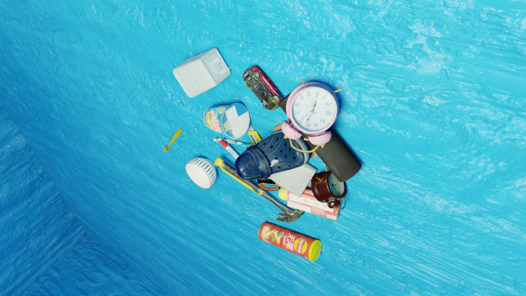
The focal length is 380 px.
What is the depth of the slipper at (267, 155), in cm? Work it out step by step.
Opposite edges: (235, 168), (306, 143)
Real size across the view ≈ 19.7 cm
Size in the image = √((306 - 235)² + (168 - 143)²) = 75 px
Distance from the camera = focal length × real size / size in the image = 380 × 19.7 / 75 = 99.8 cm
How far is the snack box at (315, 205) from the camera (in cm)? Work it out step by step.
Opposite edges: (287, 195), (338, 209)
Real size across the view ≈ 15.3 cm
Size in the image = √((338 - 287)² + (209 - 195)²) = 53 px
Distance from the camera = focal length × real size / size in the image = 380 × 15.3 / 53 = 109.7 cm
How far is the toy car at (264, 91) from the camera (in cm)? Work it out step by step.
Opposite edges: (247, 69), (278, 107)
Real size across the view ≈ 12.1 cm
Size in the image = √((278 - 247)² + (107 - 69)²) = 49 px
Distance from the camera = focal length × real size / size in the image = 380 × 12.1 / 49 = 93.8 cm
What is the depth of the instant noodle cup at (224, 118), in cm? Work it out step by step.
Opposite edges: (203, 119), (250, 119)
Real size across the view ≈ 13.1 cm
Size in the image = 250 - 203 = 47 px
Distance from the camera = focal length × real size / size in the image = 380 × 13.1 / 47 = 105.9 cm
